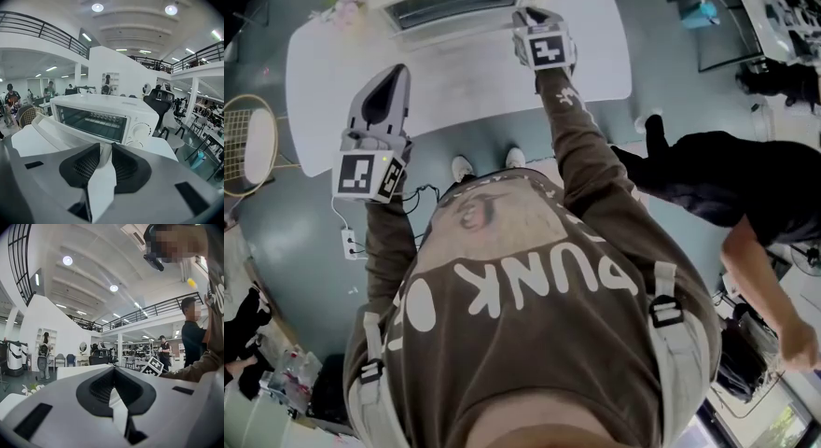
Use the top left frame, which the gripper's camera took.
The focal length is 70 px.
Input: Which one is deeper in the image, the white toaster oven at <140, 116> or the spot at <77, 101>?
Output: the spot at <77, 101>
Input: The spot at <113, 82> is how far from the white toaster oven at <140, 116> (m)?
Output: 3.57 m
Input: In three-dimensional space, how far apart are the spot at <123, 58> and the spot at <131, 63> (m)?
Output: 0.47 m
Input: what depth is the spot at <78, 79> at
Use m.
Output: 2.93 m
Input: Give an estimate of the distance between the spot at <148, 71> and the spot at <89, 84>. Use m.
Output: 3.37 m
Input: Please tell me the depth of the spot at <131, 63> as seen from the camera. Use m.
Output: 2.97 m
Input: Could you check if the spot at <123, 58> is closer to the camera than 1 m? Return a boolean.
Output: false
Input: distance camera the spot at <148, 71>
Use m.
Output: 3.05 m
